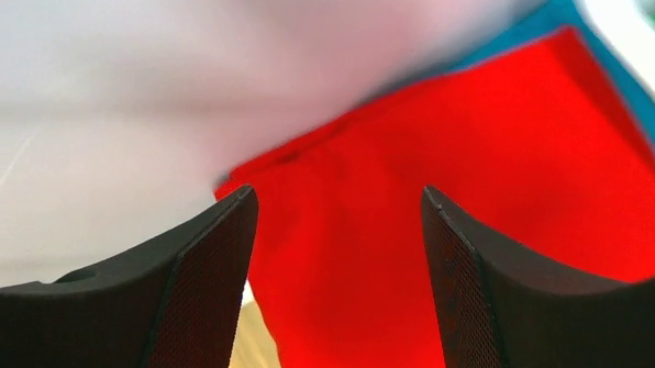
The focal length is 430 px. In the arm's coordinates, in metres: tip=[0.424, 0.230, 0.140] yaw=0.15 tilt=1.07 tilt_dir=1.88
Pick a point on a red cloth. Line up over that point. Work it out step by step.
Red cloth: pixel (525, 136)
Going straight down, the gripper lands at: (394, 204)
Error right in the image ≈ 0.071 m
Error up in the image ≈ 0.035 m
Image right, in the arm's axes = (cos(yaw), sin(yaw)) = (cos(0.15), sin(0.15)) = (0.989, 0.149)
Image up, in the arm's axes = (-sin(yaw), cos(yaw)) = (-0.149, 0.989)
Move = error right · image right + error up · image up = 0.071 · (0.989, 0.149) + 0.035 · (-0.149, 0.989) = (0.065, 0.045) m
New position = tip + move = (0.424, 0.230) + (0.065, 0.045) = (0.489, 0.275) m
Length of the move = √(0.065² + 0.045²) = 0.079 m
Lined up to begin with (within 0.02 m)? 0.079 ≥ 0.02, so no
